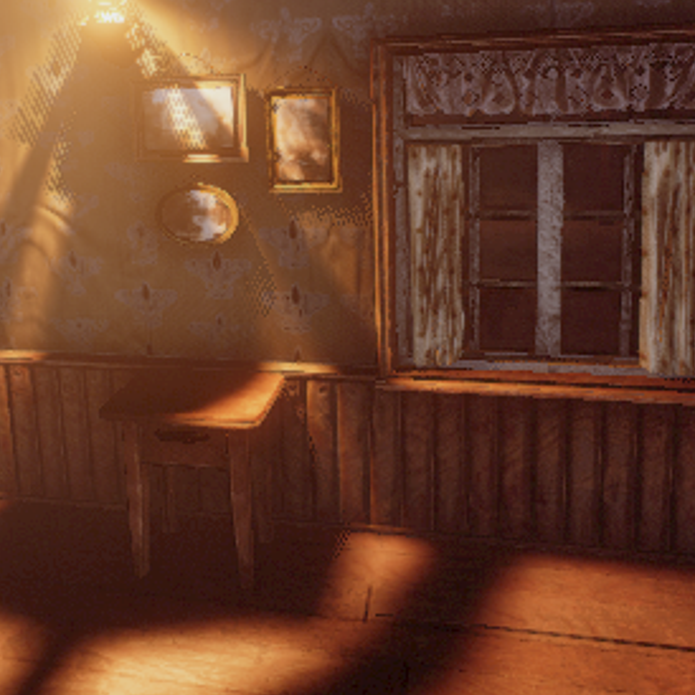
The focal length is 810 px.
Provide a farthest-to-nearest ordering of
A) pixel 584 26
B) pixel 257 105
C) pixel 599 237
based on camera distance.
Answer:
pixel 599 237
pixel 257 105
pixel 584 26

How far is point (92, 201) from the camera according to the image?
4.05 metres

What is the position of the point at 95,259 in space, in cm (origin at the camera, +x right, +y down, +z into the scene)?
(-134, -48, 416)

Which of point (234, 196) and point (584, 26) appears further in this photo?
point (234, 196)

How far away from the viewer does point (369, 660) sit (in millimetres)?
3519

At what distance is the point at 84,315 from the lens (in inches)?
168

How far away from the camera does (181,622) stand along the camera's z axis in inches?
146

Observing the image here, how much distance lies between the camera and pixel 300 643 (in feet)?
11.8

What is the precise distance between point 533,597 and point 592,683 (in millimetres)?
499

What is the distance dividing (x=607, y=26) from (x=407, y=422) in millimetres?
2048

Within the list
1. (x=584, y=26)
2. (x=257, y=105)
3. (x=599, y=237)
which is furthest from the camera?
(x=599, y=237)

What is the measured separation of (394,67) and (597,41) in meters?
0.87

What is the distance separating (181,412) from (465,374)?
134 cm

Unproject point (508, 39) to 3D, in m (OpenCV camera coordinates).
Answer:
(0.70, -1.35, 3.42)

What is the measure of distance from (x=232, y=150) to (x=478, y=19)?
1300 millimetres

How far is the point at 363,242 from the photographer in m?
3.91

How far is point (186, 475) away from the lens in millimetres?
4443

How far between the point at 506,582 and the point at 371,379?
1.08 meters

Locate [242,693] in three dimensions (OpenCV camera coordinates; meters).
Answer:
(-0.42, 1.27, 3.34)

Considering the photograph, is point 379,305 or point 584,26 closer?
point 584,26

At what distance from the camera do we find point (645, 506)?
409 centimetres

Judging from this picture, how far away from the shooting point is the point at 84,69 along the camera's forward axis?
3.82 metres
